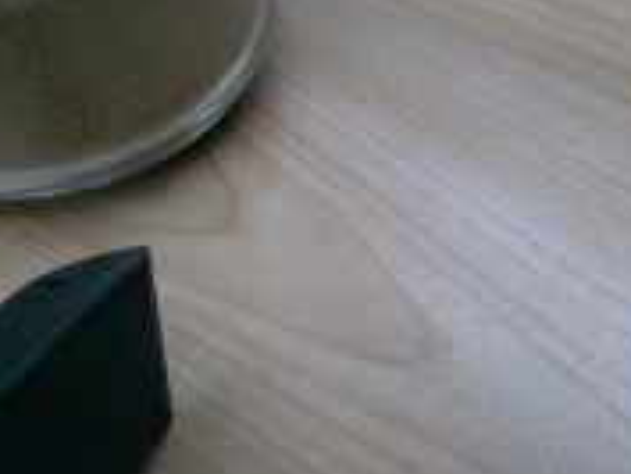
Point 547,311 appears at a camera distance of 5.0 in.
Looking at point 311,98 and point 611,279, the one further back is point 311,98.
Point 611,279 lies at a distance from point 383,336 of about 1.6 in.
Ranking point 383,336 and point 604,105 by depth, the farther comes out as point 604,105.
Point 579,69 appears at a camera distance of 6.2 in.
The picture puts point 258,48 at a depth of 6.2 in.
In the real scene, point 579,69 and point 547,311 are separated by 2.4 in, point to point.
